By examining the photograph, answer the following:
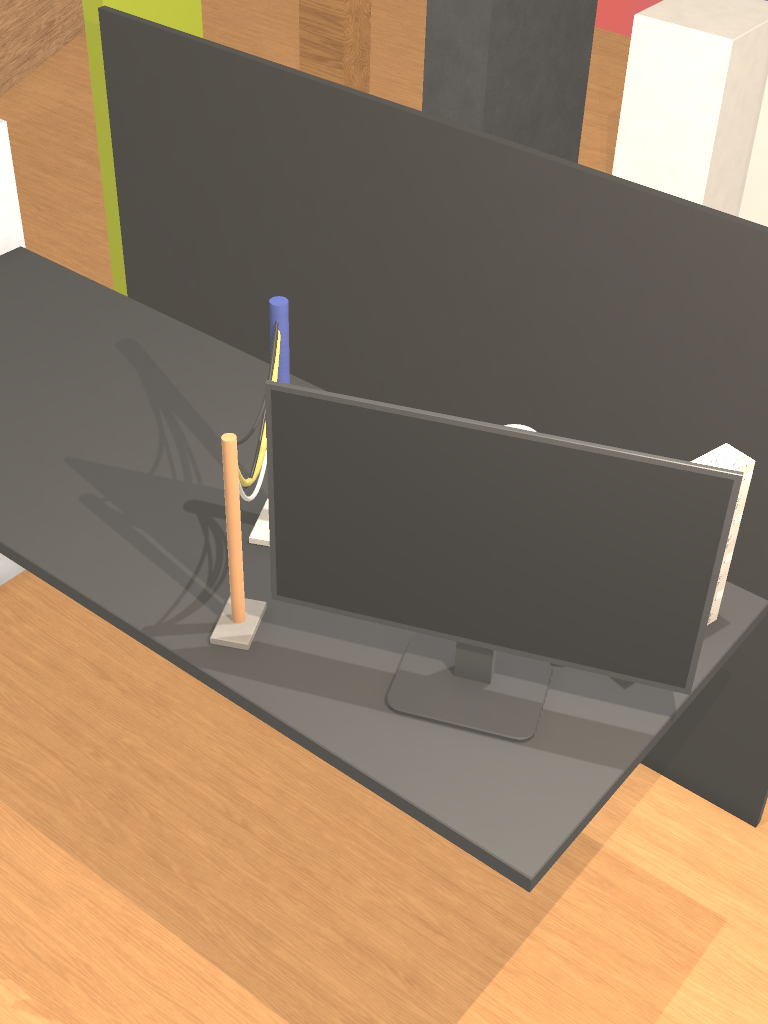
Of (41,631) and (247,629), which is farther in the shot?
(41,631)

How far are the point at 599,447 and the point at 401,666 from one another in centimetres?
51.6

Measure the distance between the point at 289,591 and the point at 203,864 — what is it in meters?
1.020

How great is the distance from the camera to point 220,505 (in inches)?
91.32

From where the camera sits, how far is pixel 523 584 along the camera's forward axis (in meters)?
1.847

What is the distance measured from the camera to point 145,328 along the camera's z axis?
276.0 centimetres

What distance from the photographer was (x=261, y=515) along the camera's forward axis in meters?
2.278

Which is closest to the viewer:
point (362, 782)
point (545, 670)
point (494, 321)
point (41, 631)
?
point (362, 782)

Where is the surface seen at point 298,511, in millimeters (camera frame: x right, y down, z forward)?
(-118, -1, 1888)

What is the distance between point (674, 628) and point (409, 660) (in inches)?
16.28

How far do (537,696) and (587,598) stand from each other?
219mm

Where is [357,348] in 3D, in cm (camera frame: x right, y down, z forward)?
(-5.7, -35.3, 294.6)

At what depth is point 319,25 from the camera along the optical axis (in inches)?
133.35

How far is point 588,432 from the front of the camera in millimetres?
2647

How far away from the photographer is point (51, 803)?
113.75 inches

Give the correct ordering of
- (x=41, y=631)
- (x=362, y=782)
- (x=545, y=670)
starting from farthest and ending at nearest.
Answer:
(x=41, y=631)
(x=545, y=670)
(x=362, y=782)

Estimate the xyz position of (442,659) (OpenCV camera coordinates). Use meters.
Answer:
(0.087, 0.220, 2.032)

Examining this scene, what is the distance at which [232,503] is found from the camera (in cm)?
192.8

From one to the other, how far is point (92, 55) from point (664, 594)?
251.8 cm

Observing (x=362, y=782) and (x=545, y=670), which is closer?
(x=362, y=782)

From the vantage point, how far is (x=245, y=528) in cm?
227.4

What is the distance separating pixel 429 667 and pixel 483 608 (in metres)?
0.171
